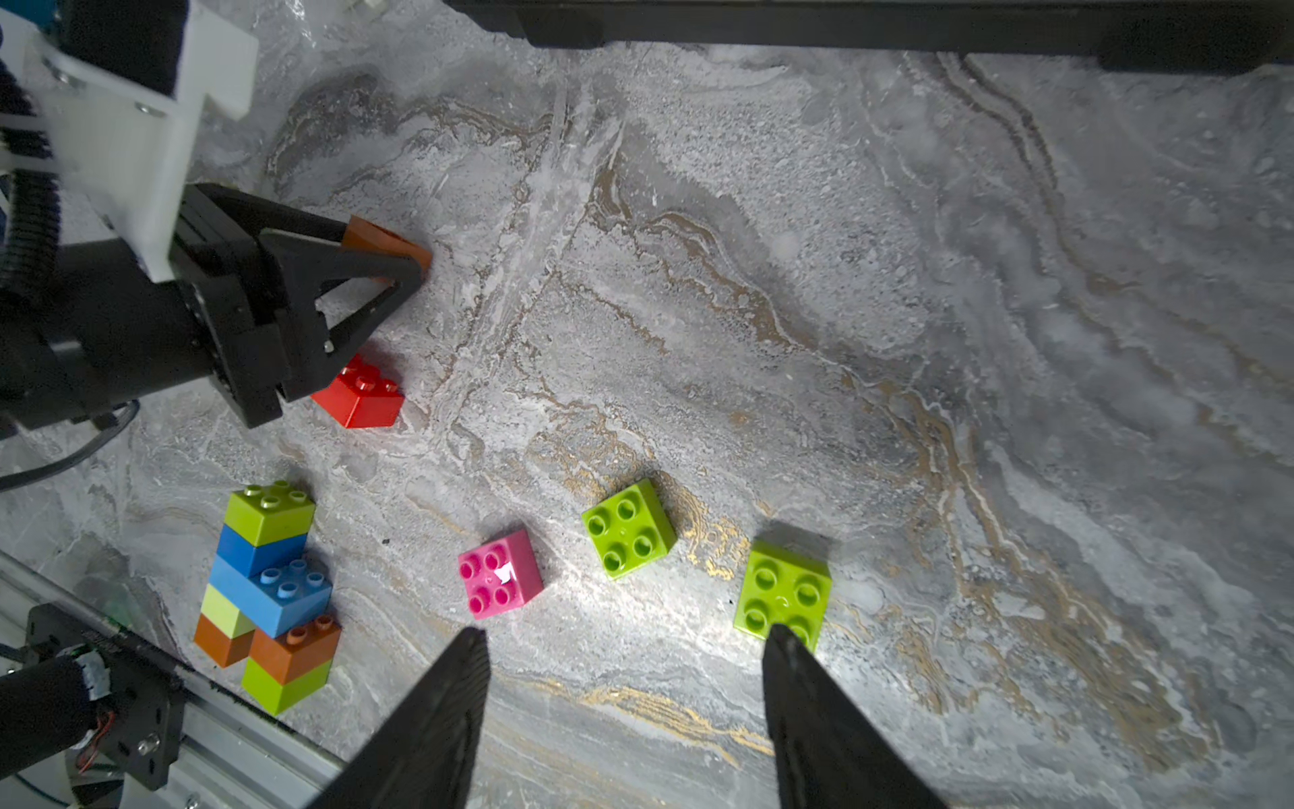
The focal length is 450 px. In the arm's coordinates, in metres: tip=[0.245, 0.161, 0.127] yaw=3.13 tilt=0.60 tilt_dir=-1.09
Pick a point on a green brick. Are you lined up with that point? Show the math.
Green brick: at (785, 588)
Going straight down, the gripper lands at: (709, 530)
Error right in the picture: about 0.033 m
Error up in the picture: about -0.016 m
Picture right, in the arm's axes = (cos(yaw), sin(yaw)) = (cos(3.13), sin(3.13)) = (-1.000, 0.012)
Picture up, in the arm's axes = (-sin(yaw), cos(yaw)) = (-0.012, -1.000)
Move = error right * picture right + error up * picture up = 0.033 * (-1.000, 0.012) + (-0.016) * (-0.012, -1.000) = (-0.033, 0.016) m
Target = tip + move = (0.245, 0.161) + (-0.033, 0.016) = (0.212, 0.177) m
Distance to move = sqrt((-0.033)^2 + 0.016^2) = 0.037 m
Lined up (within 0.02 m)? 0.037 >= 0.02, so no
